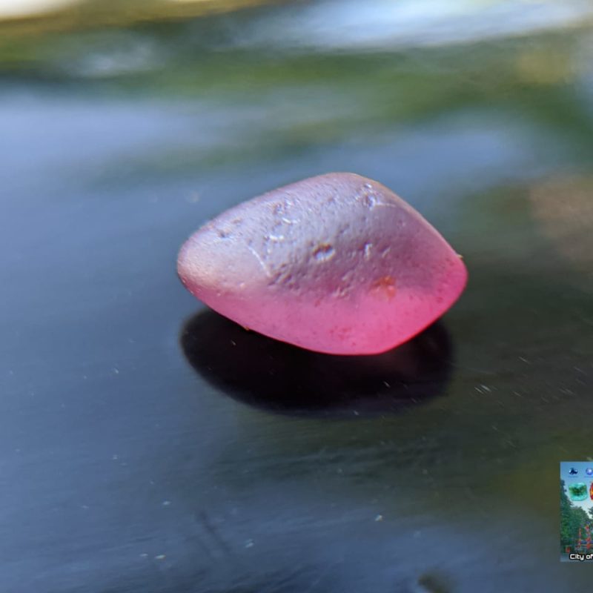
Can u tell how long the translucent pink stone is
Measure in cm. Leave out the unit.
Answer: 1.2
